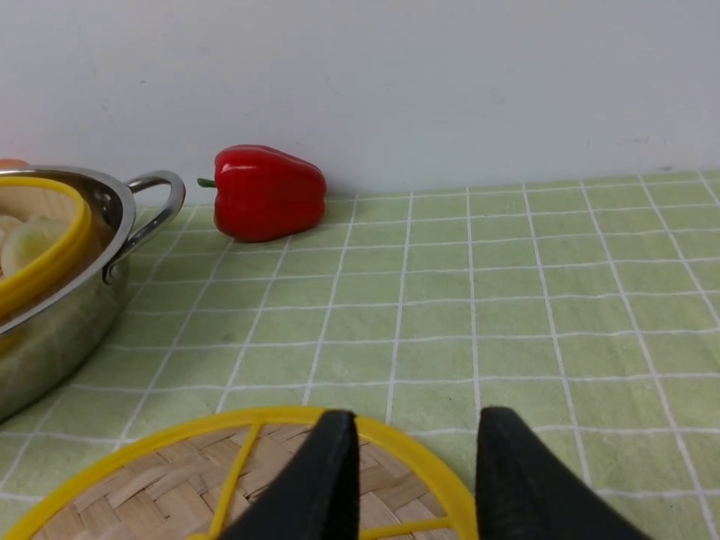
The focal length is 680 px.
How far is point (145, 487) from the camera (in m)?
0.285
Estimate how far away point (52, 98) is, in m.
0.551
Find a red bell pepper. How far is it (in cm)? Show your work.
Position in the image: (269, 199)
Endpoints: (217, 193), (325, 193)
Size in pixels = 325 - 217 = 108 px
Physical size ~ 8.3 cm
Distance = focal length * physical size / size in pixels = 680 * 8.3 / 108 = 52.3 cm
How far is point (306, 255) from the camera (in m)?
0.479
